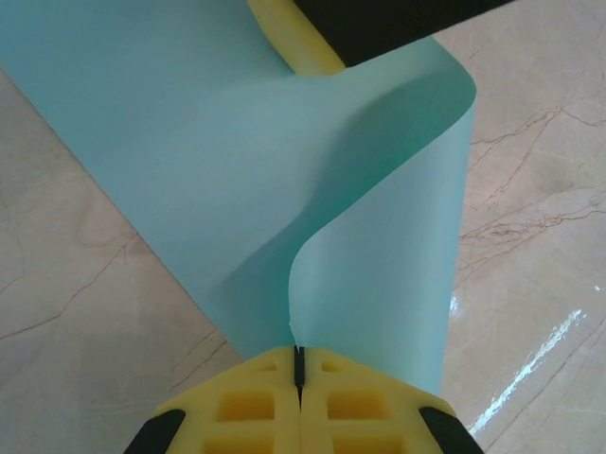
Would you say point x=29, y=142 is behind point x=415, y=122, depth-wise, from the camera's view? (yes/no)
no
How far is point x=334, y=81 from me, looking through this camera?
10.3 cm
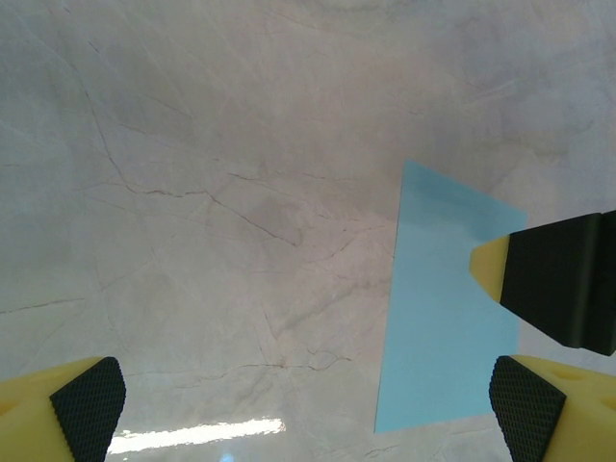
Would you say point x=390, y=275 is behind point x=304, y=406, depth-wise, from the camera's view? (yes/no)
yes
How far is point x=64, y=399 from me, looking through this camera?
7.2 cm
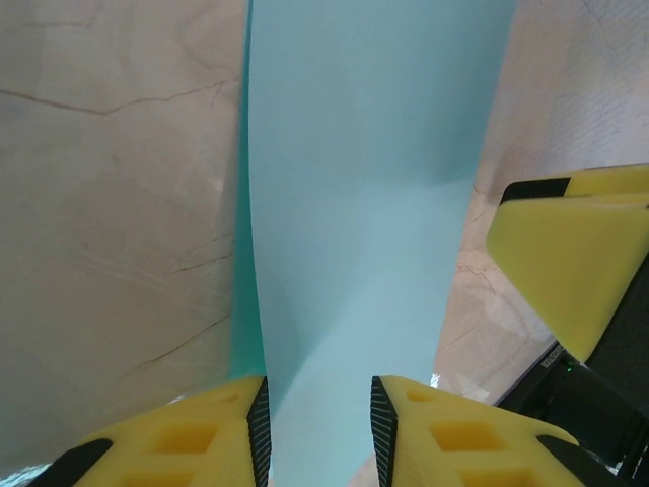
Would you say point x=488, y=240 is behind point x=239, y=97, depth-wise, from the camera's view? (yes/no)
yes
How far is point x=338, y=372 from me, looking through this camera?
12.9 cm
